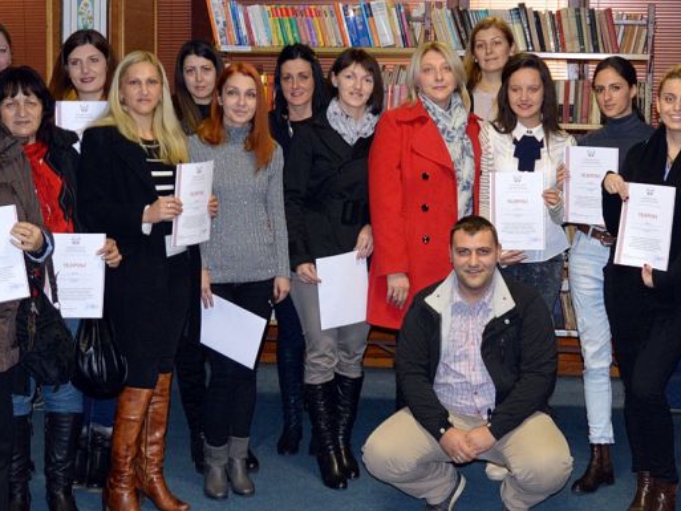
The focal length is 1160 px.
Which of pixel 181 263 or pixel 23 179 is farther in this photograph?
pixel 181 263

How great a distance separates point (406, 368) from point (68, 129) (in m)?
1.72

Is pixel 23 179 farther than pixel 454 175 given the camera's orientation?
No

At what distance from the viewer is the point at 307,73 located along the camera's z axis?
5357mm

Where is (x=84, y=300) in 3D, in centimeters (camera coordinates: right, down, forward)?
(-96, 17, 439)

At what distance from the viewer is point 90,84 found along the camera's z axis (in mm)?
5067

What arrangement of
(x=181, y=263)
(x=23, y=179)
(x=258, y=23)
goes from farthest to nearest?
(x=258, y=23), (x=181, y=263), (x=23, y=179)

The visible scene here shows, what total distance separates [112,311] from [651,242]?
212cm

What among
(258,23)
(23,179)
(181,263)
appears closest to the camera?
(23,179)

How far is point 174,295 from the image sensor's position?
4.62 metres

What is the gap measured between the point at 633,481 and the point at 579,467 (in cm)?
32

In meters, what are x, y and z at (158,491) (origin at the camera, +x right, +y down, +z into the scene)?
(-0.75, 0.97, 4.81)

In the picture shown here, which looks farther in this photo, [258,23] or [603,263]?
[258,23]

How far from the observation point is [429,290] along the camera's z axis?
480cm

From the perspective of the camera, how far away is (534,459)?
179 inches

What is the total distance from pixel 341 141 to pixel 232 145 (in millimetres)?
507

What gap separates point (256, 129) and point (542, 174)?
4.06ft

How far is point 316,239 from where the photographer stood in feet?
16.8

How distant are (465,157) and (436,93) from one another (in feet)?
1.01

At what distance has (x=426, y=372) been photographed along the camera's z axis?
4754 mm

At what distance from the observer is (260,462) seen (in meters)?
5.54

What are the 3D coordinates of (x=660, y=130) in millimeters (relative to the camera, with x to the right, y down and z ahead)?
(1301, -508, 4708)

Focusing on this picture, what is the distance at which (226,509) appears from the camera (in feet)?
16.0
